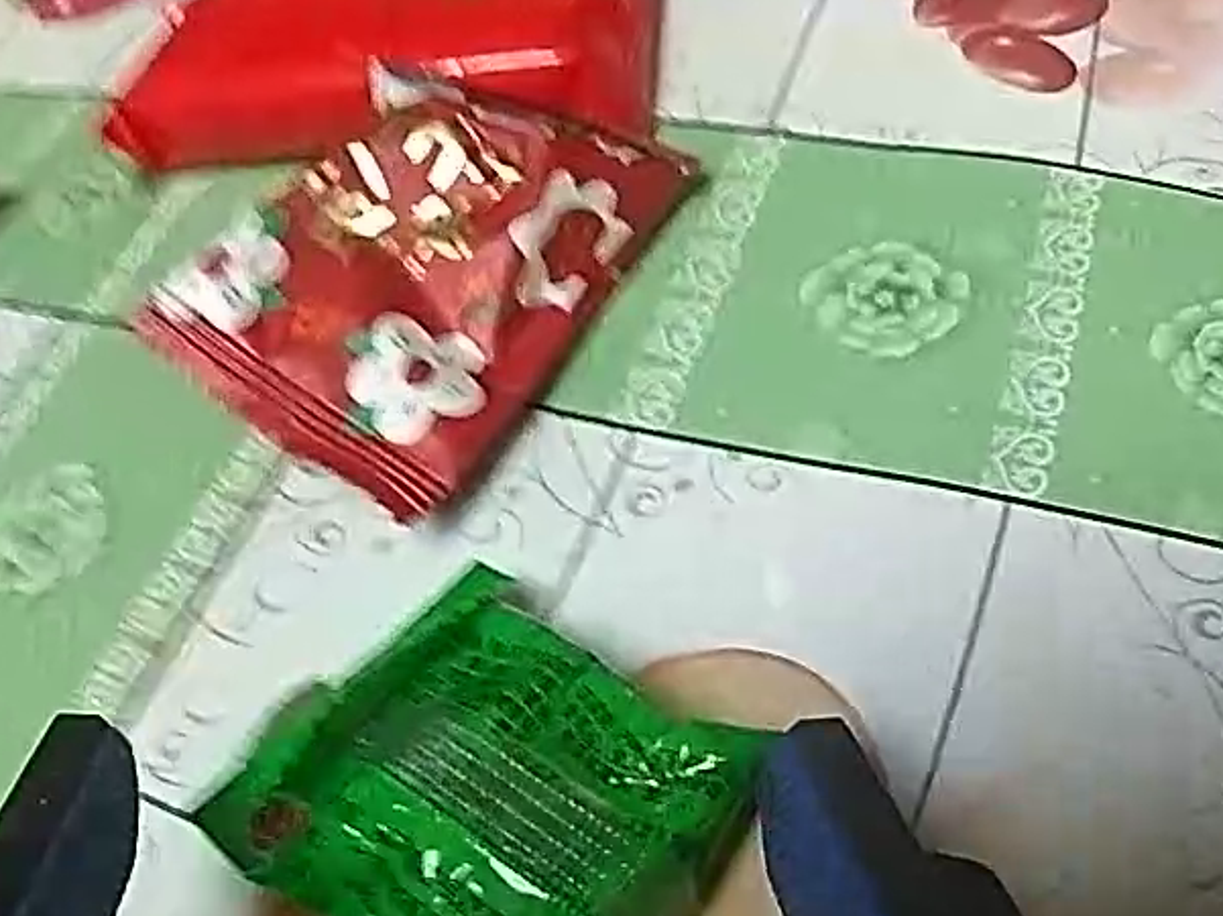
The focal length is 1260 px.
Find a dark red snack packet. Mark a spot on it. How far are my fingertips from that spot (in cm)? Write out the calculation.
Where the fingertips would meet: at (451, 761), depth ~ 12.9 cm
Dark red snack packet: at (391, 312), depth ~ 17.1 cm
Ahead = object depth - fingertip depth = 17.1 - 12.9 = 4.2 cm
Right of the fingertips ~ -0.8 cm
Down from the fingertips ~ -5.1 cm
Distance = sqrt(ahead**2 + right**2 + down**2) = sqrt(4.2**2 + (-0.8)**2 + (-5.1)**2) = 6.7 cm
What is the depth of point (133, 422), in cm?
19.1
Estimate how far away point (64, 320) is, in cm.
21.3
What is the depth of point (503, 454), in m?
0.166
